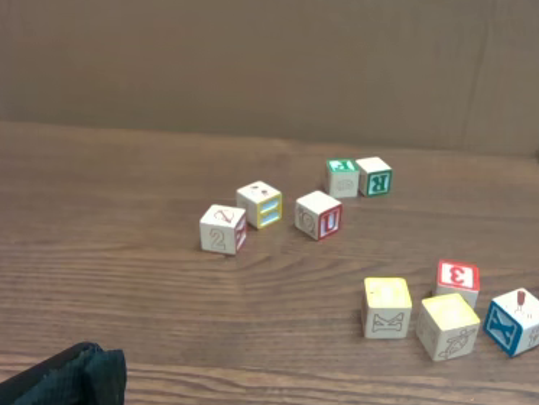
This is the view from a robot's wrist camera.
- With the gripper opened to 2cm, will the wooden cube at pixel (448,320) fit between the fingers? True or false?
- False
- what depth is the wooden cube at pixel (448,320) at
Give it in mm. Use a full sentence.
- The wooden cube at pixel (448,320) appears at a camera distance of 306mm.
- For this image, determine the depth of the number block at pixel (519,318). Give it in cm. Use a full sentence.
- The number block at pixel (519,318) sits 31.2cm from the camera.
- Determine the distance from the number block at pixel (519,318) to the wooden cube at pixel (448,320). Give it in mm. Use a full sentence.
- distance from the number block at pixel (519,318) to the wooden cube at pixel (448,320) is roughly 49mm
